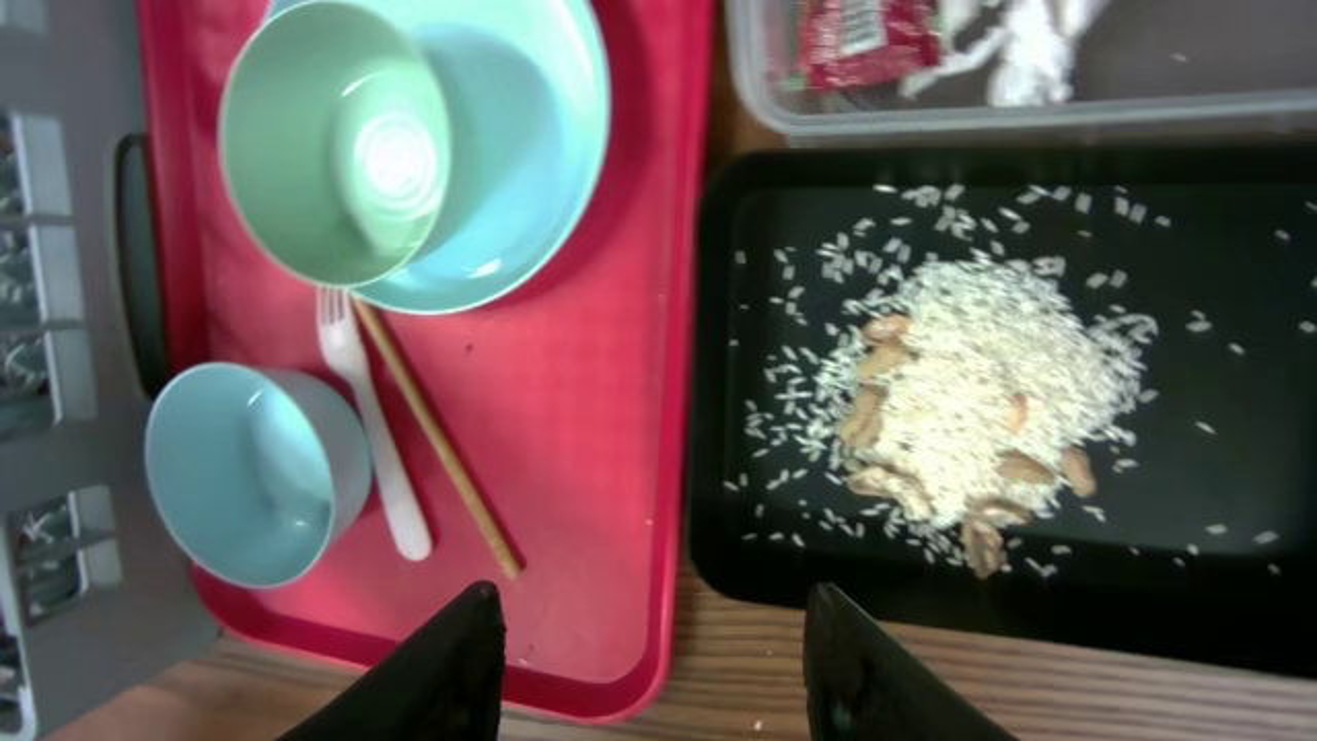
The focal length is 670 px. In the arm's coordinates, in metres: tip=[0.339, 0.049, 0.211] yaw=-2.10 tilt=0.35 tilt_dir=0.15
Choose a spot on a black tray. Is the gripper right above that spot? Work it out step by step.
Black tray: pixel (1219, 610)
Going straight down, the gripper lands at: (761, 373)
Offset right in the image ≈ 0.192 m
Offset up in the image ≈ -0.090 m
Image right, in the arm's axes = (cos(yaw), sin(yaw)) = (cos(-2.10), sin(-2.10)) = (-0.505, -0.863)
Image up, in the arm's axes = (-sin(yaw), cos(yaw)) = (0.863, -0.505)
Move = offset right × image right + offset up × image up = 0.192 × (-0.505, -0.863) + (-0.090) × (0.863, -0.505) = (-0.175, -0.120) m
New position = tip + move = (0.339, 0.049) + (-0.175, -0.120) = (0.164, -0.071) m
Distance to move = √((-0.175)² + (-0.120)²) = 0.212 m
Lined up (within 0.02 m)? 0.212 ≥ 0.02, so no
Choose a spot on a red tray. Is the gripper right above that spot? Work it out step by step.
Red tray: pixel (550, 369)
Going straight down, the gripper lands at: (761, 373)
Offset right in the image ≈ -0.103 m
Offset up in the image ≈ -0.004 m
Image right, in the arm's axes = (cos(yaw), sin(yaw)) = (cos(-2.10), sin(-2.10)) = (-0.505, -0.863)
Image up, in the arm's axes = (-sin(yaw), cos(yaw)) = (0.863, -0.505)
Move = offset right × image right + offset up × image up = -0.103 × (-0.505, -0.863) + (-0.004) × (0.863, -0.505) = (0.049, 0.091) m
New position = tip + move = (0.339, 0.049) + (0.049, 0.091) = (0.388, 0.140) m
Distance to move = √(0.049² + 0.091²) = 0.103 m
Lined up (within 0.02 m)? 0.103 ≥ 0.02, so no
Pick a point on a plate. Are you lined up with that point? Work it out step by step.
Plate: pixel (515, 50)
Going straight down, the gripper lands at: (761, 373)
Offset right in the image ≈ -0.116 m
Offset up in the image ≈ 0.144 m
Image right, in the arm's axes = (cos(yaw), sin(yaw)) = (cos(-2.10), sin(-2.10)) = (-0.505, -0.863)
Image up, in the arm's axes = (-sin(yaw), cos(yaw)) = (0.863, -0.505)
Move = offset right × image right + offset up × image up = -0.116 × (-0.505, -0.863) + 0.144 × (0.863, -0.505) = (0.183, 0.027) m
New position = tip + move = (0.339, 0.049) + (0.183, 0.027) = (0.522, 0.076) m
Distance to move = √(0.183² + 0.027²) = 0.185 m
Lined up (within 0.02 m)? 0.185 ≥ 0.02, so no
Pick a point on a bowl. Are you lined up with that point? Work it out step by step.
Bowl: pixel (258, 453)
Going straight down, the gripper lands at: (761, 373)
Offset right in the image ≈ -0.287 m
Offset up in the image ≈ -0.062 m
Image right, in the arm's axes = (cos(yaw), sin(yaw)) = (cos(-2.10), sin(-2.10)) = (-0.505, -0.863)
Image up, in the arm's axes = (-sin(yaw), cos(yaw)) = (0.863, -0.505)
Move = offset right × image right + offset up × image up = -0.287 × (-0.505, -0.863) + (-0.062) × (0.863, -0.505) = (0.091, 0.279) m
New position = tip + move = (0.339, 0.049) + (0.091, 0.279) = (0.430, 0.328) m
Distance to move = √(0.091² + 0.279²) = 0.293 m
Lined up (within 0.02 m)? 0.293 ≥ 0.02, so no
